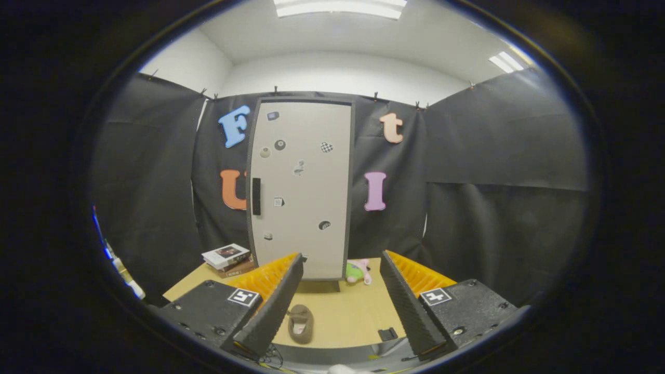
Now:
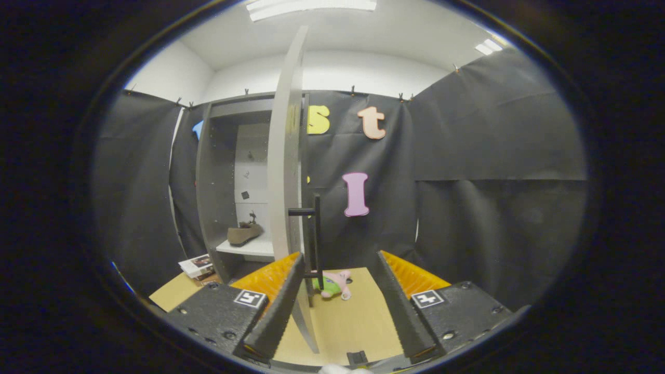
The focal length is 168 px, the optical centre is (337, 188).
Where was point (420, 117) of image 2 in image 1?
[433, 125]
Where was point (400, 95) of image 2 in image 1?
[416, 103]
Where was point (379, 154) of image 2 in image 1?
[396, 156]
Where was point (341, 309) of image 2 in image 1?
[365, 293]
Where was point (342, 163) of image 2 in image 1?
[364, 163]
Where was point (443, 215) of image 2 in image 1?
[449, 213]
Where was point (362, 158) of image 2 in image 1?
[382, 159]
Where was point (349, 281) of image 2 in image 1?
[368, 269]
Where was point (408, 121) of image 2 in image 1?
[422, 128]
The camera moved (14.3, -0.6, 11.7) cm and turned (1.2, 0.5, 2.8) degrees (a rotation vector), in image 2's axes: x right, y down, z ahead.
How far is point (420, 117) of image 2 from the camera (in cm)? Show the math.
In image 1: (433, 125)
Lens distortion: too large to triangulate
Estimated depth ~ 95.8 cm
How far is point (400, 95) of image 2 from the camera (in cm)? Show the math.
In image 1: (416, 103)
Lens distortion: too large to triangulate
Estimated depth ~ 107.0 cm
